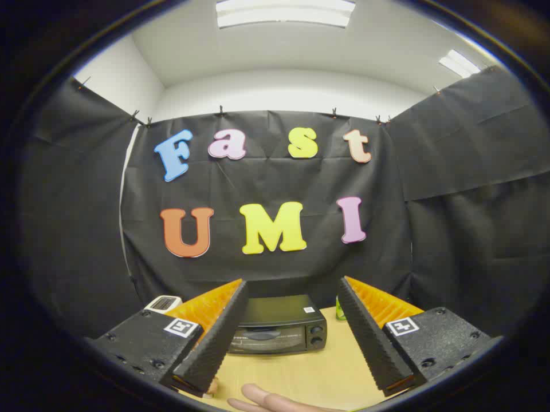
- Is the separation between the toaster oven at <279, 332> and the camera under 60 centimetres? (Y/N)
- Y.
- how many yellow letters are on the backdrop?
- There are two yellow letters.
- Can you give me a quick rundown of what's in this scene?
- It's a fisheye view of a light wooden table with a black toaster oven on it, enclosed by black cloth. Colorful letters are fixed to the cloth, and two gripper jaws with orange and black parts reach in from the sides. Part of a person's hand shows at the bottom edge.
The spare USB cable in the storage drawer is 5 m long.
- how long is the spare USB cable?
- The spare USB cable is 5 m long.
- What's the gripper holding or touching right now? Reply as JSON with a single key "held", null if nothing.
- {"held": null}
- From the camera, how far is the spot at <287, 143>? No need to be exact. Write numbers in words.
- One hundred seventeen centimetres.
